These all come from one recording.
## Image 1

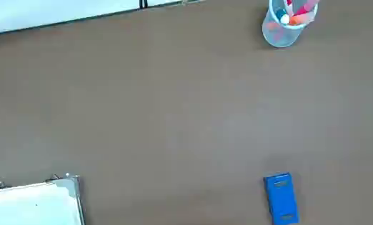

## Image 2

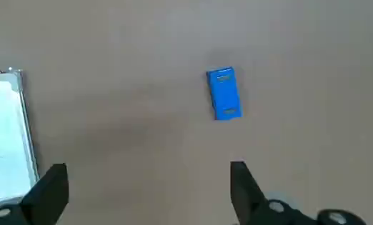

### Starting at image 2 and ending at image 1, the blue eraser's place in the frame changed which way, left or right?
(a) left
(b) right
(b) right

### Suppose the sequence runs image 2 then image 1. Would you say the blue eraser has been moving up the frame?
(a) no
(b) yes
(a) no

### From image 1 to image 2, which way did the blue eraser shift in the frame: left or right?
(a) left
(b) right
(a) left

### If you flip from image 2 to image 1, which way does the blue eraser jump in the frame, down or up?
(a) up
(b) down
(b) down

